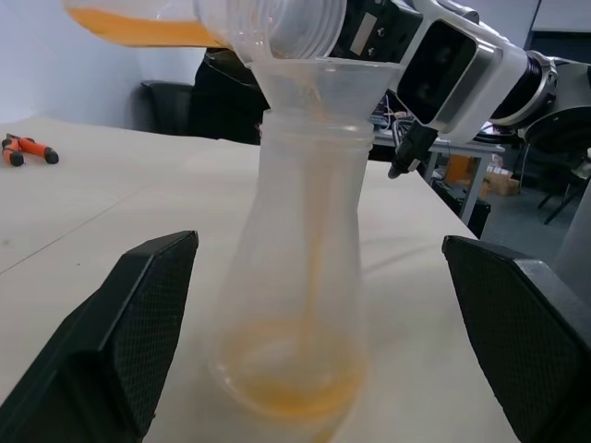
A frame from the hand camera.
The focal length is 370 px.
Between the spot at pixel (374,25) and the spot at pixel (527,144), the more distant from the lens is the spot at pixel (527,144).
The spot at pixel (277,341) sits 18.7 cm from the camera.
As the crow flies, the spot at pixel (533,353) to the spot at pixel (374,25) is 15.9 cm.
